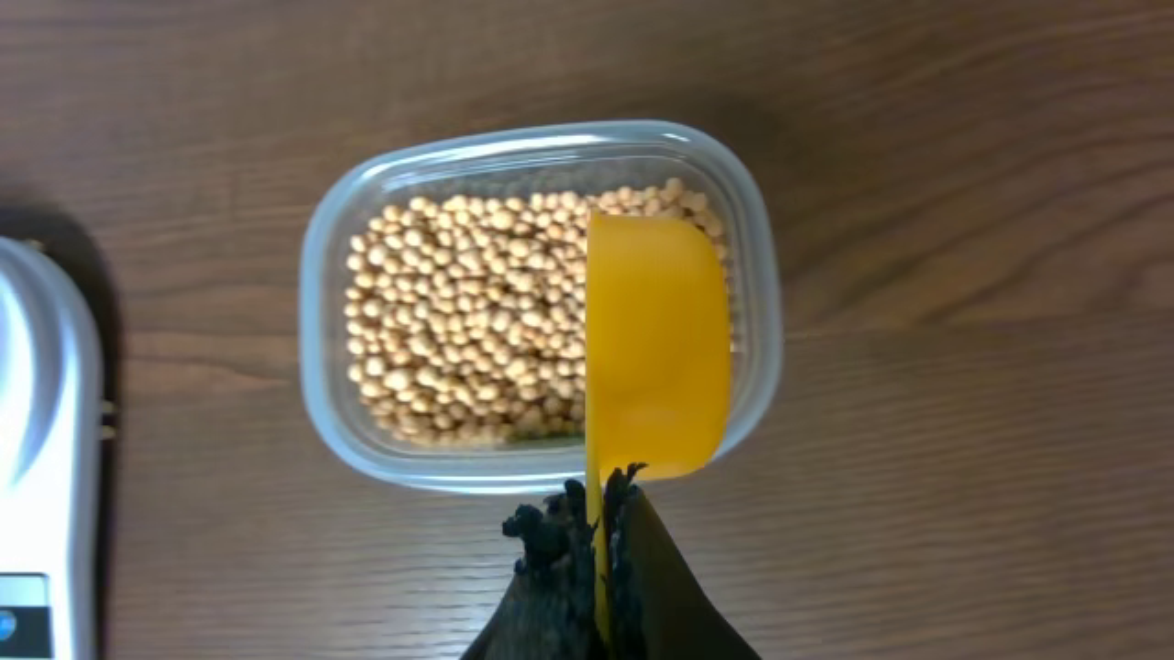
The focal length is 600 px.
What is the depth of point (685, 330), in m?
0.114
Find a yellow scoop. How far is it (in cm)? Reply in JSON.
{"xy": [657, 314], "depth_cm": 11.3}
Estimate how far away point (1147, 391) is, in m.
0.234
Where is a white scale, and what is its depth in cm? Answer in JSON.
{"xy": [50, 358], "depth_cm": 26.7}
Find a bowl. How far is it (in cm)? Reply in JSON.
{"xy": [597, 156], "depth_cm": 21.3}
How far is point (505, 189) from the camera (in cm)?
22.6
